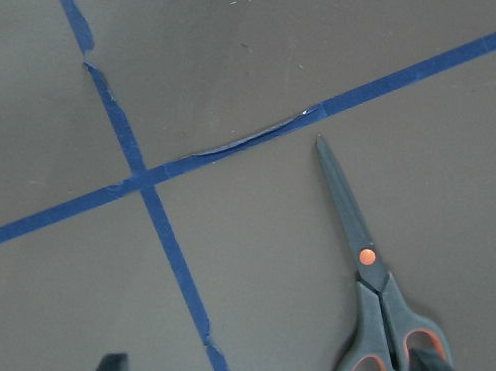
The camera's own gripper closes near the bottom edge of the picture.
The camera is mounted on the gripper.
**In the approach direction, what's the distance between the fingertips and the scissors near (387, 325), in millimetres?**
136

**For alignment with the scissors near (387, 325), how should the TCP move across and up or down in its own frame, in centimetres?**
8.6 to the right, then 4.0 down

